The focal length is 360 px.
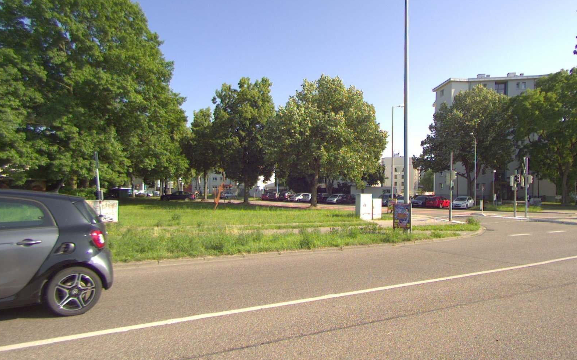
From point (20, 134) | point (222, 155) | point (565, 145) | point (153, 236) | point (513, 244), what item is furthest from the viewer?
point (565, 145)

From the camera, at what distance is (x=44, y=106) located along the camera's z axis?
3067 cm

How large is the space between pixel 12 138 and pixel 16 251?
29.6 metres

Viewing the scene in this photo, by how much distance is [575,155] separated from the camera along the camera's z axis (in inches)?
1870

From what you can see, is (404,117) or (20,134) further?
(20,134)

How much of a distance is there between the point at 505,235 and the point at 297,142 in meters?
19.6

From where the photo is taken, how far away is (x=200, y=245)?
908 cm

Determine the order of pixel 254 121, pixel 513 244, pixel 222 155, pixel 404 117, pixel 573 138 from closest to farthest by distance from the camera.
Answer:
pixel 513 244
pixel 404 117
pixel 222 155
pixel 254 121
pixel 573 138

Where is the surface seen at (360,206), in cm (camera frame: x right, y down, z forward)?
(467, 164, 2300)

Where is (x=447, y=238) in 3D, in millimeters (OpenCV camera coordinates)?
(5546, 1961, 12271)

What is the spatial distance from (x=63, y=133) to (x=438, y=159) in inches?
1886

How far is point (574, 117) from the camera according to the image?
134 feet

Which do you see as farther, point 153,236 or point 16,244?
point 153,236

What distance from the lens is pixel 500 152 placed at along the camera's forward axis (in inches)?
2280

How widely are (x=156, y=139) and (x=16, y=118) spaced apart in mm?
11266

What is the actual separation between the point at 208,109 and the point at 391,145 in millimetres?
28370

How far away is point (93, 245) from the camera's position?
15.1 ft

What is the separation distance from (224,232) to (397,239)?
18.1 ft

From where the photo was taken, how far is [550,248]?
9.81 meters

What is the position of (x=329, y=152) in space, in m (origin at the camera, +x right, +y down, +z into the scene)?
(3.38, -2.15, 29.05)

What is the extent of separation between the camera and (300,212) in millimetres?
23923

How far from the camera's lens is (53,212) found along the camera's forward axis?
4788mm
